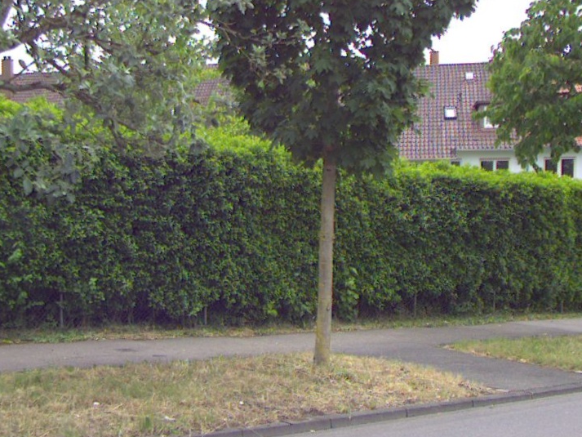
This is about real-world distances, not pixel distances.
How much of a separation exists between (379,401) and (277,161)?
20.3 feet

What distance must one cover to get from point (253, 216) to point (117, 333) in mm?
3268

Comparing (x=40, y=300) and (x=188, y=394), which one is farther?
(x=40, y=300)

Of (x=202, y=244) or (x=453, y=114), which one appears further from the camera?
(x=453, y=114)

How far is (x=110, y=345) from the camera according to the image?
983cm

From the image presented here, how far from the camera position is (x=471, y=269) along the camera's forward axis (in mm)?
17071

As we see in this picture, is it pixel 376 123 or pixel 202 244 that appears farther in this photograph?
pixel 202 244

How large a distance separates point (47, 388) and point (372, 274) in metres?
8.89

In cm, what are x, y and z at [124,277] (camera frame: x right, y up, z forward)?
(-242, -82, 1146)

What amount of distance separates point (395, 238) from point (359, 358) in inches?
246

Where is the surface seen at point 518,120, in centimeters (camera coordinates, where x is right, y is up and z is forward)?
(406, 169, 1549)

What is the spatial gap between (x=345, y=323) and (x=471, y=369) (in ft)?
13.6

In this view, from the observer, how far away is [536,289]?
1877cm

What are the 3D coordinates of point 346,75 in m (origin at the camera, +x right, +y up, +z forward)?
(0.52, 1.37, 8.26)

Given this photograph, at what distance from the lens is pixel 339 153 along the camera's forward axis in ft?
28.1

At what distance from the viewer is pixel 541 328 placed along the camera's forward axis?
46.1 feet

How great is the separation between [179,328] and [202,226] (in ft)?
5.33

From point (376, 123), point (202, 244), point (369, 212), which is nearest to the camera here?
point (376, 123)

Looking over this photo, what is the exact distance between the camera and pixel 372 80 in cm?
839

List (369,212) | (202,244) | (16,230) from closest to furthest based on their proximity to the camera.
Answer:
(16,230) → (202,244) → (369,212)

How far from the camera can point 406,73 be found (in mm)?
8968

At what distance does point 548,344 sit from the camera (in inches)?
472

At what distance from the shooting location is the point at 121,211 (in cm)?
1151
